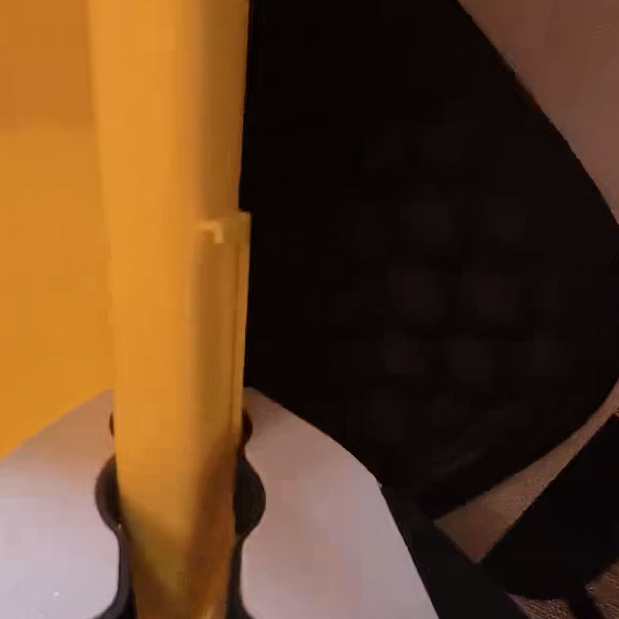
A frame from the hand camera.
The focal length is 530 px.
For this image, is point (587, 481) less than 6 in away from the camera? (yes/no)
No
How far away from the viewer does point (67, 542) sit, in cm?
Roughly 6.9 cm from the viewpoint.
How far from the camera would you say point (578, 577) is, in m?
Somewhere near 0.257 m.
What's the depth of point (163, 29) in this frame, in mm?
76 mm or so.
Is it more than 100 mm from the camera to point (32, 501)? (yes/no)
No
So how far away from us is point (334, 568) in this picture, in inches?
It's 2.9 in away.
